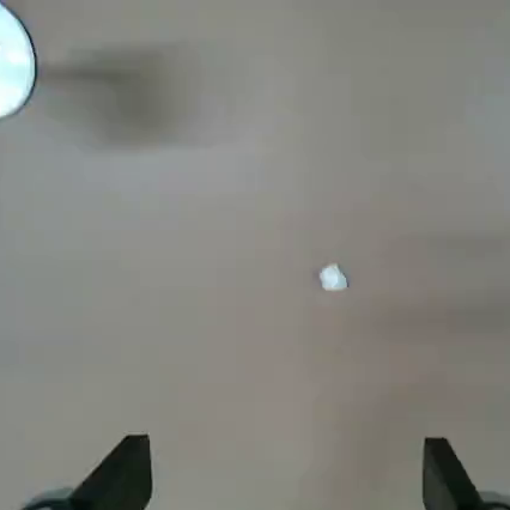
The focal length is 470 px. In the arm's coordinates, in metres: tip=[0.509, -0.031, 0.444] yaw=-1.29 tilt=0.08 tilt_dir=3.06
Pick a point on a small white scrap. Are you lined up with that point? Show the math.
Small white scrap: at (332, 278)
Spot straight below the gripper: (324, 263)
Gap right in the picture ≈ 0.011 m
Gap up in the picture ≈ -0.017 m
Picture right, in the arm's axes = (cos(yaw), sin(yaw)) = (cos(-1.29), sin(-1.29)) = (0.277, -0.961)
Picture up, in the arm's axes = (-sin(yaw), cos(yaw)) = (0.961, 0.277)
Move = gap right × picture right + gap up × picture up = 0.011 × (0.277, -0.961) + (-0.017) × (0.961, 0.277) = (-0.013, -0.015) m
Goal = tip + move = (0.509, -0.031) + (-0.013, -0.015) = (0.496, -0.046) m
Length of the move = √((-0.013)² + (-0.015)²) = 0.01985 m
Lined up (within 0.02 m)? 0.01985 < 0.02, so yes
